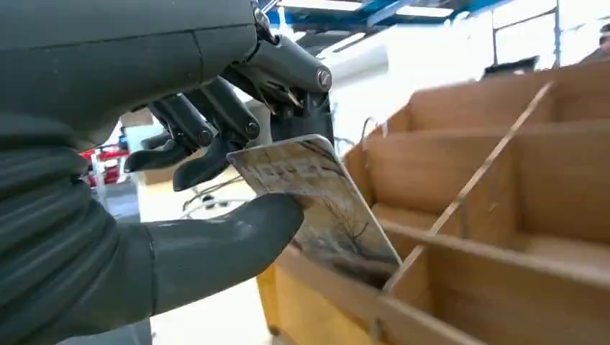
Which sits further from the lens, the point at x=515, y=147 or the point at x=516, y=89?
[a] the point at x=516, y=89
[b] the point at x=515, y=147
[a] the point at x=516, y=89
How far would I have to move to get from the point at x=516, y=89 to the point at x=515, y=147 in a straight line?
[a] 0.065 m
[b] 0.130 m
[a] 0.065 m
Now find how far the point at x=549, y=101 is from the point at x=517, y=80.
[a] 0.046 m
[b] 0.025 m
[b] 0.025 m
